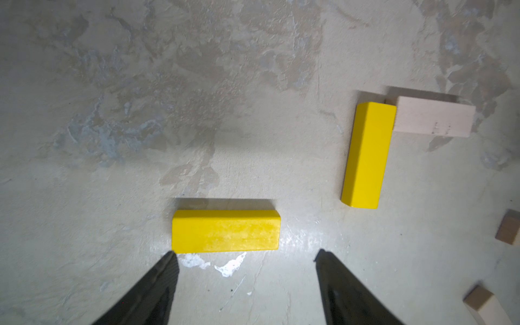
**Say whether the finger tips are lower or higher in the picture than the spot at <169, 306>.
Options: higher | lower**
higher

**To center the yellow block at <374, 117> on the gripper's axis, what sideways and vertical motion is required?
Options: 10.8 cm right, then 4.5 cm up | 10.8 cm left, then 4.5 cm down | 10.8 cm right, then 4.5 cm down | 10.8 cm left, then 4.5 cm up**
10.8 cm right, then 4.5 cm up

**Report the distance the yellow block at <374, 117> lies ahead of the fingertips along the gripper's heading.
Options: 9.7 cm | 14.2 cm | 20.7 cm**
9.7 cm

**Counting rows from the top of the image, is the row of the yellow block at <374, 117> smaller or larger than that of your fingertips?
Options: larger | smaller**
smaller

